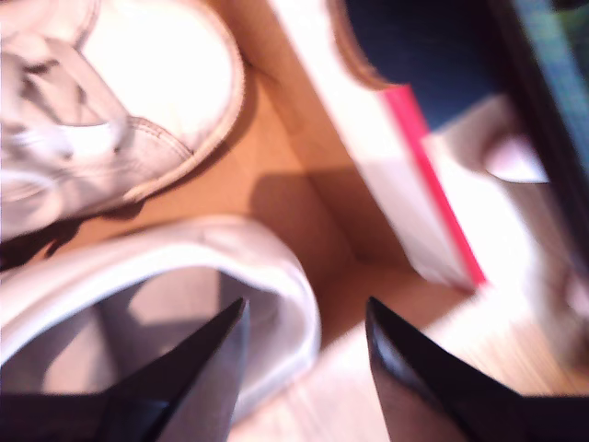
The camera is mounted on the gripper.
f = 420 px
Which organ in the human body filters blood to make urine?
The kidney
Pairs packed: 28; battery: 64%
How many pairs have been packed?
28 pairs have been packed.
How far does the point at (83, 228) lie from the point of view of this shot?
Approximately 210 millimetres
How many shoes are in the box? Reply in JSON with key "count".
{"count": 2}
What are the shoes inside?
The shoes are inside an open cardboard box.
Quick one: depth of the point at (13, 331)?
Approximately 125 millimetres
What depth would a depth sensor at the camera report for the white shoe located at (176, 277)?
Approximately 212 millimetres
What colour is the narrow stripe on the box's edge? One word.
Red
